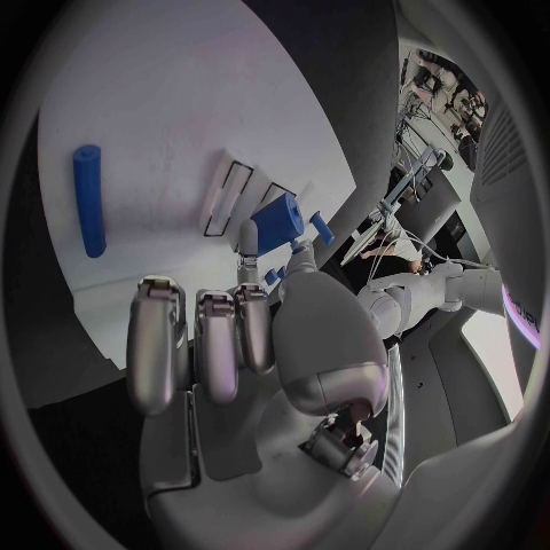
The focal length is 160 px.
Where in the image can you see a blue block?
(275, 221)

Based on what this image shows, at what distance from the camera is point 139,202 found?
0.071 metres

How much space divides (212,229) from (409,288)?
40.0 centimetres

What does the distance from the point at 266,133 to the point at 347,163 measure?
0.160 meters

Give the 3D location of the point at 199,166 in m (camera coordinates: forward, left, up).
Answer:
(0.085, 0.046, 0.056)

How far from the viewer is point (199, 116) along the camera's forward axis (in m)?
0.062

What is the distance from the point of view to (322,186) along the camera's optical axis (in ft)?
0.630

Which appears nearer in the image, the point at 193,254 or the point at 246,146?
the point at 246,146

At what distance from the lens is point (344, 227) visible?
45.0 centimetres

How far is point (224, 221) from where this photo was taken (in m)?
0.120

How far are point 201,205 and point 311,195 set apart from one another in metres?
0.142

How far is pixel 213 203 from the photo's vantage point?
103 millimetres

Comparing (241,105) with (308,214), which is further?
(308,214)

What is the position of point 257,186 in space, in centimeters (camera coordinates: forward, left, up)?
(10.9, 1.0, 5.3)

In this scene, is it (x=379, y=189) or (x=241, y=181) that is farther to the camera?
(x=379, y=189)

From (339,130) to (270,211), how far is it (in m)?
0.119

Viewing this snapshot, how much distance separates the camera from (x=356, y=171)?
0.749 ft

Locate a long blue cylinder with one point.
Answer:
(88,196)

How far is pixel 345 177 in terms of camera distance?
21.5 cm
